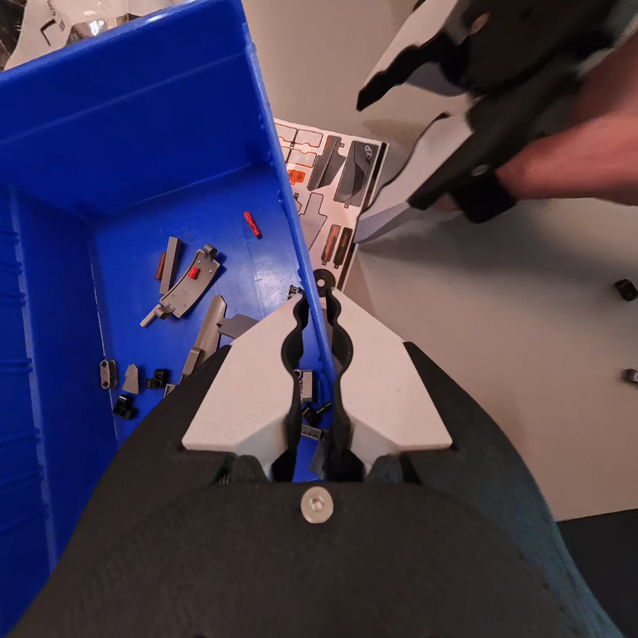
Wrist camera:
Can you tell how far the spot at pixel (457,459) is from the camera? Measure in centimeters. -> 6.0 centimeters
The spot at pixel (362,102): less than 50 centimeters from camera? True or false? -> true
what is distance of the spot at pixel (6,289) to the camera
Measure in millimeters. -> 174 millimeters
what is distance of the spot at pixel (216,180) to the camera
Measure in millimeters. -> 233 millimeters
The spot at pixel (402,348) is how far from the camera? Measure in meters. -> 0.092 meters
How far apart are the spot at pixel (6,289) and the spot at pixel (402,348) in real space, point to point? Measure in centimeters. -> 24.7 centimeters
